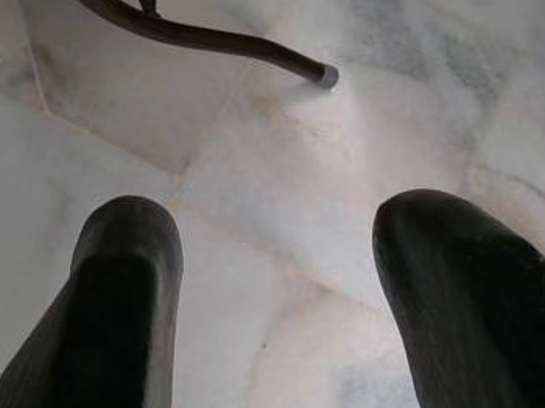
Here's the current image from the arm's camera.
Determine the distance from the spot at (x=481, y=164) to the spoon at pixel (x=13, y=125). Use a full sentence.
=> I can't find the spoon in this picture.
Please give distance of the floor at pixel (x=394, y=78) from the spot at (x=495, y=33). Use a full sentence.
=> The distance from the floor at pixel (x=394, y=78) to the spot at (x=495, y=33) is 0.150m.
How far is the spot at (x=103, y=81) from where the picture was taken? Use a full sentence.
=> Judging by eye, the spot at (x=103, y=81) is 0.704m from the camera.
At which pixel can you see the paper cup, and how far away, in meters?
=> I don't see any paper cup in this image.
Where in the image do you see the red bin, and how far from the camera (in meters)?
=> This photo doesn't show any red bin.
